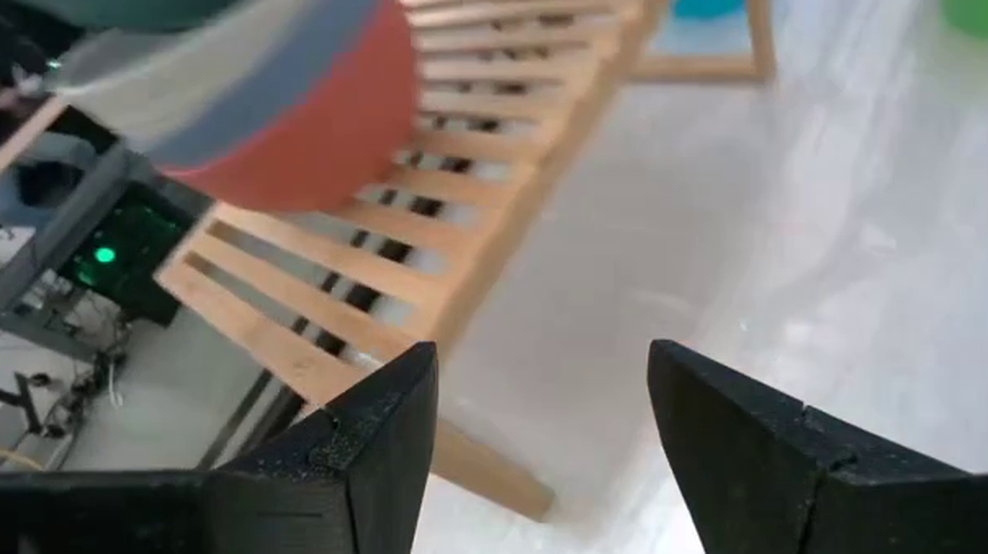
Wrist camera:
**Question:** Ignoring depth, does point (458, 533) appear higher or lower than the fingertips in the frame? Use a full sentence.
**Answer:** In the frame, point (458, 533) appears lower than the fingertips.

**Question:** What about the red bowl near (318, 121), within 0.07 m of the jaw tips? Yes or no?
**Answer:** No.

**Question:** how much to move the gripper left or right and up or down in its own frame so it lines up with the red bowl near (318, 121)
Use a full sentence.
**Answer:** To center the red bowl near (318, 121) on the tool axis, the gripper moves 8.6 cm to the left and 3.9 cm up.

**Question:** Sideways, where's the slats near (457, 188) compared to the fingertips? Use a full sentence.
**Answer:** The left/right displacement of the slats near (457, 188) relative to the tool tip is 2.9 cm to the left.

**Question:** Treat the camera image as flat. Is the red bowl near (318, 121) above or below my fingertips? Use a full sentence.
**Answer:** The red bowl near (318, 121) appears above the fingertips in the camera image.

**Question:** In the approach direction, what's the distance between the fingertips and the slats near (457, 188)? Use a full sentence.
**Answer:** For the fingertips to be even with the slats near (457, 188), the arm must advance 16.1 cm.

